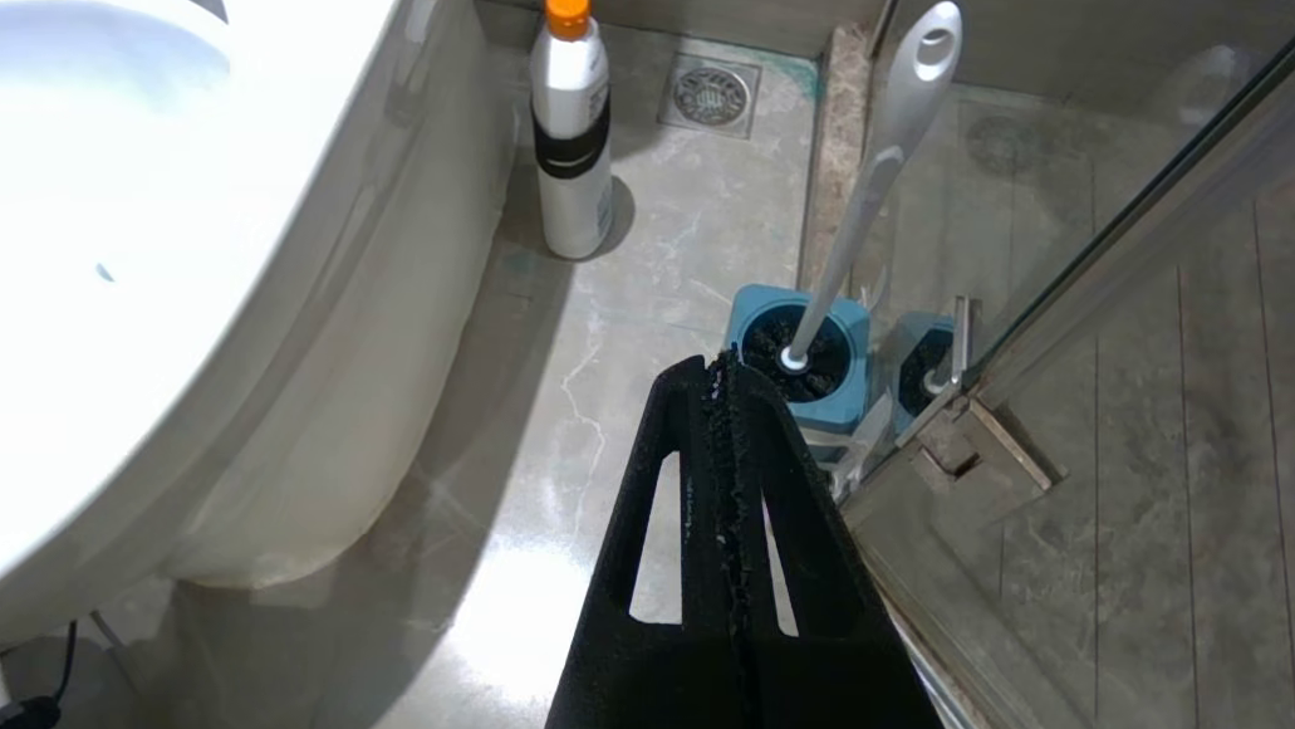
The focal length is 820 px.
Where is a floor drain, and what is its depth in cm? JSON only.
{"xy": [710, 92], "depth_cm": 91.4}
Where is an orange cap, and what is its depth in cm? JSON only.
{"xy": [564, 19], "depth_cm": 57.5}
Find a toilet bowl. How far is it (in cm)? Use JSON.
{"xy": [141, 312], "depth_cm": 32.2}
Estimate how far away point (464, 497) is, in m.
0.706
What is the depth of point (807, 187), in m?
0.853
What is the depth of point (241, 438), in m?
0.400
